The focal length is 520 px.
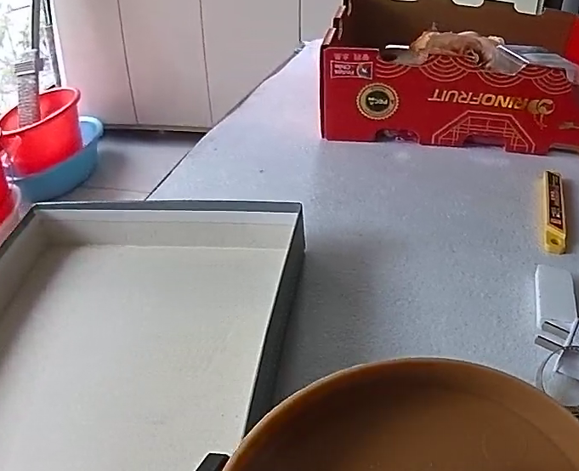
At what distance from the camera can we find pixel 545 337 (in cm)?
25.9

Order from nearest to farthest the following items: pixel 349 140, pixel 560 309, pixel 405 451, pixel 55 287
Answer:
pixel 405 451 < pixel 560 309 < pixel 55 287 < pixel 349 140

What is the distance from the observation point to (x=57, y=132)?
1.42 metres

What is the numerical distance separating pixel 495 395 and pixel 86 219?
1.068ft

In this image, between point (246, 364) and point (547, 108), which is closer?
point (246, 364)

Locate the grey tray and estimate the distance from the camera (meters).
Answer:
[81, 354], 0.284 meters

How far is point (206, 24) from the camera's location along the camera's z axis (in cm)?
135.8

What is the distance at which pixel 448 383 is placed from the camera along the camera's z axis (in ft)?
0.31

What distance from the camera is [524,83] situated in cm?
39.2

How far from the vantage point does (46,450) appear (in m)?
0.23

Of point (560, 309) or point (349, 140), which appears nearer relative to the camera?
point (560, 309)

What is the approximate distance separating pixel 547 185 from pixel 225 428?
303 mm

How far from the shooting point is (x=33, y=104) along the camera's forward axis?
4.606 ft

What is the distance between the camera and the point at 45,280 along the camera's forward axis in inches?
13.39

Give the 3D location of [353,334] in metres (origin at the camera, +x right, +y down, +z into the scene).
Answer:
(0.035, 0.055, 0.284)

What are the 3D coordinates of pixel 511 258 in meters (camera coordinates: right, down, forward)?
(0.146, 0.013, 0.324)

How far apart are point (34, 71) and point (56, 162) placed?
0.930 feet

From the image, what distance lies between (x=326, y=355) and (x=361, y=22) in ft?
1.52
